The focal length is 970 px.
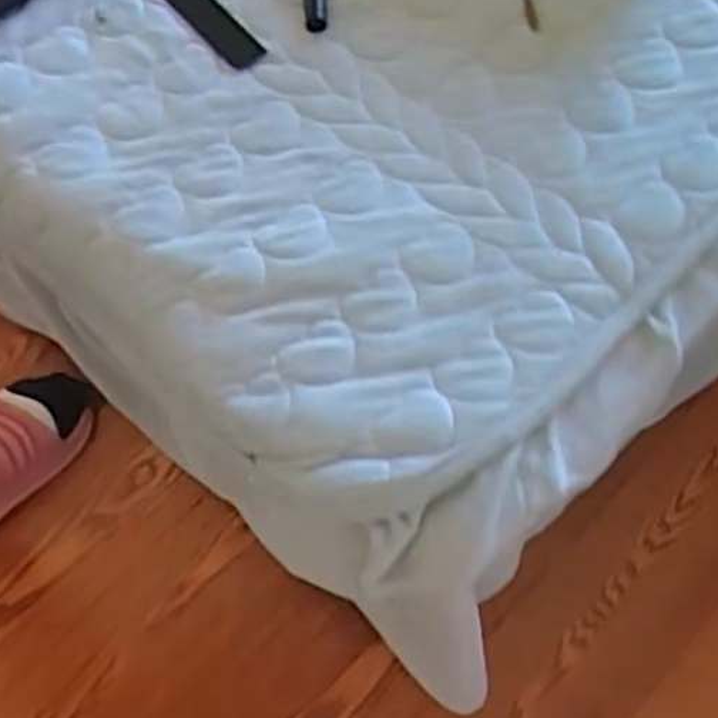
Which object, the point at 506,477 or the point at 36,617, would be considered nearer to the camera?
the point at 506,477

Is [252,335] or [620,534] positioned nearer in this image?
[252,335]

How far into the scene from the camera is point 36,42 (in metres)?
0.601

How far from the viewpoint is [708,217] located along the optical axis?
539 mm

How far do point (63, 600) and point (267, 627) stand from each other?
0.195 meters

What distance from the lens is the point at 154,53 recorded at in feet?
1.959

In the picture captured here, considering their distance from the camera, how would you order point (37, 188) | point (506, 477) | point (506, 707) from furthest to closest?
1. point (506, 707)
2. point (37, 188)
3. point (506, 477)

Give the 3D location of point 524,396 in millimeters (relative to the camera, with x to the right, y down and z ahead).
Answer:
(86, 20, 499)

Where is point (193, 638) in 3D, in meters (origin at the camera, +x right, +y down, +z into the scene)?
(-0.156, 0.264, 0.913)

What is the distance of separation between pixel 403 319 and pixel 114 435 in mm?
511

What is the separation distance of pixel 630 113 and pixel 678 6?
0.088m

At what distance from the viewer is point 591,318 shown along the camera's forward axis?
20.40 inches

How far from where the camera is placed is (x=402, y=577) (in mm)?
500

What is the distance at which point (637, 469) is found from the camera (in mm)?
948

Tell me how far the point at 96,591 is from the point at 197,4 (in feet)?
1.834

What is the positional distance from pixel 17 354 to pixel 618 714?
0.684m

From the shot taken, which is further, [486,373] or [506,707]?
[506,707]

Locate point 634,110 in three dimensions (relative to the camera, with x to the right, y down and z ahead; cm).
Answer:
(16.2, -14.5, 56.9)

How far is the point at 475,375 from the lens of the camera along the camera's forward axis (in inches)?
19.84

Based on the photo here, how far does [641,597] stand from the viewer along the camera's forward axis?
36.25 inches

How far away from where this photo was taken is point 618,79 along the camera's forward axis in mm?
578

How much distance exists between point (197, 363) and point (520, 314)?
175 mm

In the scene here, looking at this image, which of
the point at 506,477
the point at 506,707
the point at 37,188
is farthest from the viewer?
the point at 506,707
